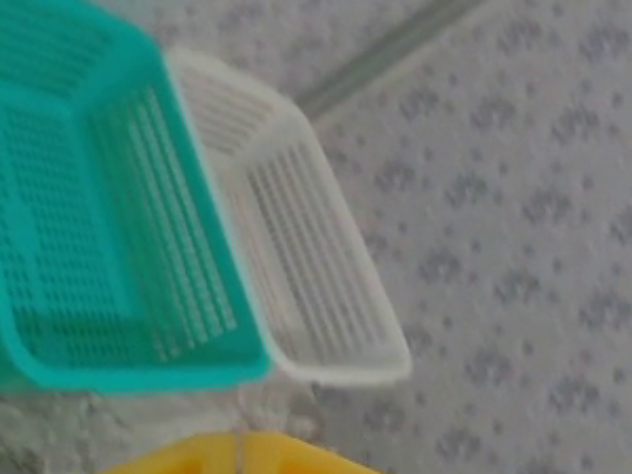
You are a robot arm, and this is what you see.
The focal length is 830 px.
- Which one is deeper in the image, the surface at (x=100, y=413) or the surface at (x=258, y=409)?
- The surface at (x=258, y=409)
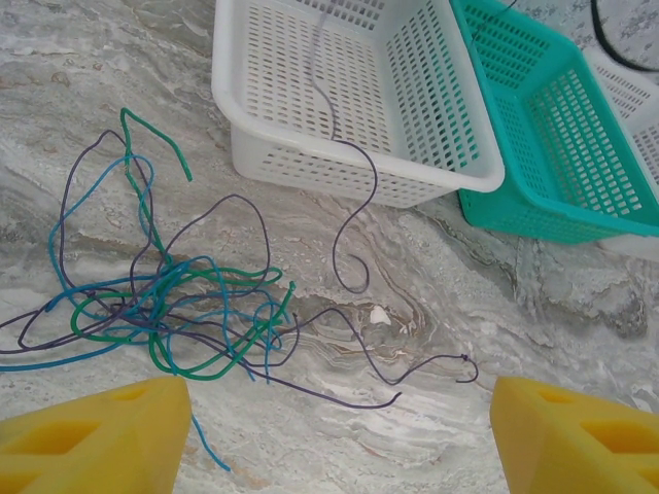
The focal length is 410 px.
- Which one is deeper in the image, the surface at (x=32, y=446) or the surface at (x=380, y=140)?
- The surface at (x=380, y=140)
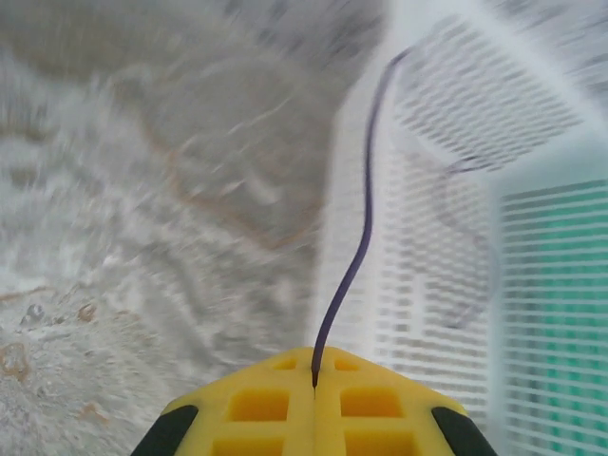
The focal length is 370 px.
- Which one is deeper in the image, the surface at (x=387, y=129) or the surface at (x=180, y=286)?
- The surface at (x=387, y=129)
